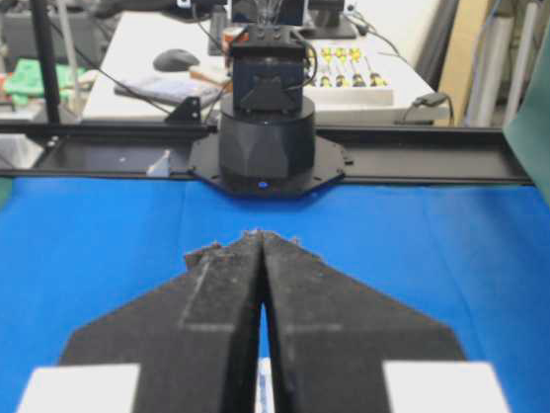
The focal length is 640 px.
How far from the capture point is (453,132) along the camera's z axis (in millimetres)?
920

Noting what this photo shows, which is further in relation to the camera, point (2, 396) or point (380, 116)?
point (380, 116)

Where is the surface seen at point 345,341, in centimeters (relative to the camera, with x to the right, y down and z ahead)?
(1.0, 1.8, 8.7)

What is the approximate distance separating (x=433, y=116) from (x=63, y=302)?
0.731m

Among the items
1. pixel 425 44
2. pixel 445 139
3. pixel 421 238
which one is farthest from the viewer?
pixel 425 44

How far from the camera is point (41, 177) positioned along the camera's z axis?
0.827m

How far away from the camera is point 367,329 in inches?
3.68

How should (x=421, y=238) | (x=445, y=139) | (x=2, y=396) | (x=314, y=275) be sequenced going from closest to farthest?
(x=2, y=396) < (x=314, y=275) < (x=421, y=238) < (x=445, y=139)

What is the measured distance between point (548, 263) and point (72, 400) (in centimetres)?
64.5

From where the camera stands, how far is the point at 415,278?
24.67 inches

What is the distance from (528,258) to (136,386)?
25.22 inches

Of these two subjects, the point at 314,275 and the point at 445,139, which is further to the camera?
the point at 445,139

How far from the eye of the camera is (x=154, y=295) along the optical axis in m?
0.104

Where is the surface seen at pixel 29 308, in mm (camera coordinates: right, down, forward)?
(-228, 95, 587)

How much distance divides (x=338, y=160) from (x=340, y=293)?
0.744 meters

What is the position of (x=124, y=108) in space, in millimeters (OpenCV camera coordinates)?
(-252, -165, 1076)

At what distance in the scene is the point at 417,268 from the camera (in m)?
0.639

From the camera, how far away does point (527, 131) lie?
2.770ft

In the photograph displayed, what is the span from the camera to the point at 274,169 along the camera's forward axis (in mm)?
801

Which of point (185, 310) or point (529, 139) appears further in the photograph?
point (529, 139)

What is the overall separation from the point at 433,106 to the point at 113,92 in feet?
1.831

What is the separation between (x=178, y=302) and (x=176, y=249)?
1.895 feet

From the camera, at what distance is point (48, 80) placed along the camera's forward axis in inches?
38.08
